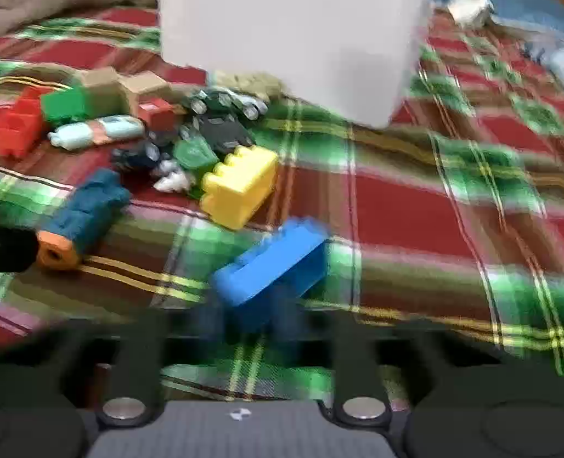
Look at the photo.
Between the spot at pixel column 383, row 58 and the blue block seen at column 274, row 269, the object deeper in the scene is the spot at pixel column 383, row 58.
Comparing the spot at pixel column 392, row 141 and the spot at pixel column 333, row 199, the more distant object is the spot at pixel column 392, row 141.
From where the picture was taken, the spot at pixel column 30, row 69 is about 322 millimeters away.
